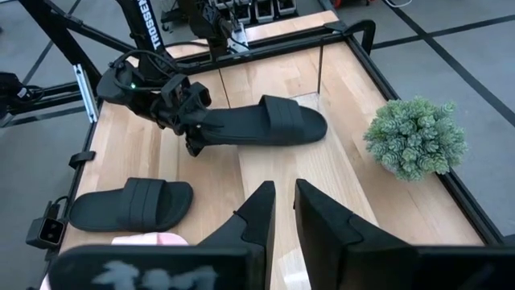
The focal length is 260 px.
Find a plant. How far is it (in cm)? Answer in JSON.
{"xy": [414, 137], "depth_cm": 38.2}
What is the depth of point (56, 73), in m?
2.478
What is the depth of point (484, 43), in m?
1.899
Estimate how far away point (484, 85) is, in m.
1.656
